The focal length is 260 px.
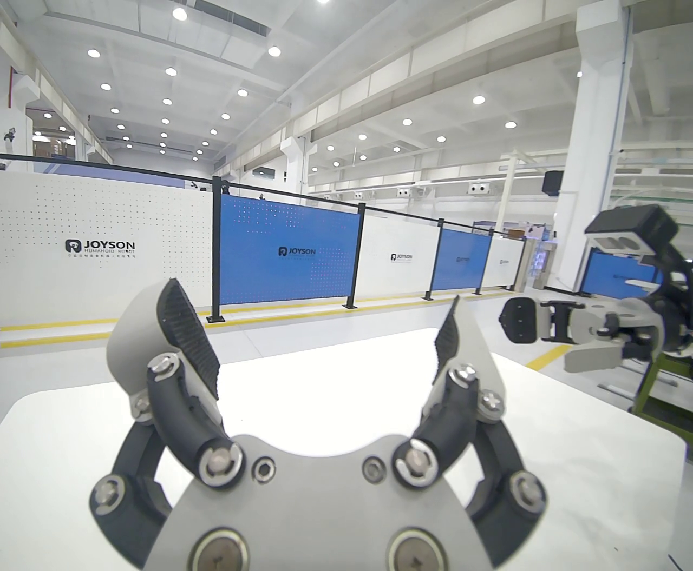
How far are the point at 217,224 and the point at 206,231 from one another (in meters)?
0.106

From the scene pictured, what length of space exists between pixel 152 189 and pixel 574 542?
7.339 ft

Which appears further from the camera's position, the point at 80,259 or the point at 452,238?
the point at 452,238

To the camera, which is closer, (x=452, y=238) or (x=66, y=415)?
(x=66, y=415)

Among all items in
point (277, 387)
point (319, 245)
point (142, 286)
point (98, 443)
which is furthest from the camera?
point (319, 245)

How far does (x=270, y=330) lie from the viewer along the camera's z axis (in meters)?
2.045

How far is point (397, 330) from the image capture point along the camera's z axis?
2417 mm

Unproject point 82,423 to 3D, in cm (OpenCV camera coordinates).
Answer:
(-33.5, 18.5, 32.6)

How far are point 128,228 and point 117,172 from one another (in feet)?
1.166

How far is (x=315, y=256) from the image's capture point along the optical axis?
2.533 metres

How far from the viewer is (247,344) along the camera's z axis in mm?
1802

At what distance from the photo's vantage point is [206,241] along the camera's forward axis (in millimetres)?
1952

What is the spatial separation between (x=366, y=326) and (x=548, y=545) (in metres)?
2.176

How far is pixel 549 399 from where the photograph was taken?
0.517 m

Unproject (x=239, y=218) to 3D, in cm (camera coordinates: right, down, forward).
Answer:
(-70.6, -55.8, 204.4)

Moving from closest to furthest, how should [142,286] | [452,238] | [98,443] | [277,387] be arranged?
[98,443] → [277,387] → [142,286] → [452,238]

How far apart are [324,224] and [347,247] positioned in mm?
375

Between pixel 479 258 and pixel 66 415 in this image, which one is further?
pixel 479 258

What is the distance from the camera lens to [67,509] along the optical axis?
0.223m

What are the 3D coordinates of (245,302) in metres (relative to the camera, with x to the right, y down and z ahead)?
(-0.720, 0.123, 2.259)

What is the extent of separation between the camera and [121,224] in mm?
1625

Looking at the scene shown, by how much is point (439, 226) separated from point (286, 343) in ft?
8.817

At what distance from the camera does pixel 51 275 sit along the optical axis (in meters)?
1.486
